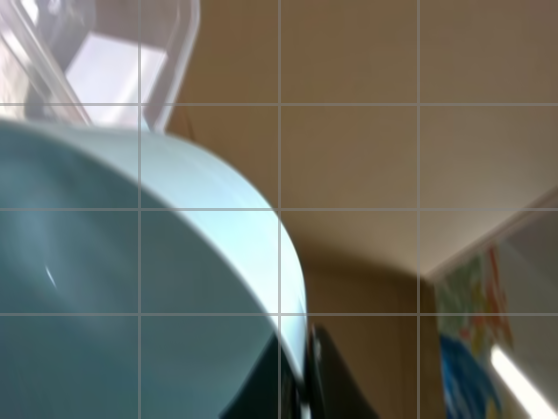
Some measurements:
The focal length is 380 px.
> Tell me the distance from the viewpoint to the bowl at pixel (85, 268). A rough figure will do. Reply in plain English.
It's 0.13 m away.
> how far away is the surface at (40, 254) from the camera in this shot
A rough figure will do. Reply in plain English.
0.13 m, roughly.
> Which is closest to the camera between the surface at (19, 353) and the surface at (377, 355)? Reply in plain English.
Pretty sure it's the surface at (19, 353).
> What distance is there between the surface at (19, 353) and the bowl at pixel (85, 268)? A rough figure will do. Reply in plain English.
Estimated: 0.03 m.
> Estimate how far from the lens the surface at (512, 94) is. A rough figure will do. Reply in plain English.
It's roughly 0.55 m from the lens.
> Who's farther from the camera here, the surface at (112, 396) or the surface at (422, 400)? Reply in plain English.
It's the surface at (422, 400).
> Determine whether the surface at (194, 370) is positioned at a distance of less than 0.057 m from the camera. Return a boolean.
False
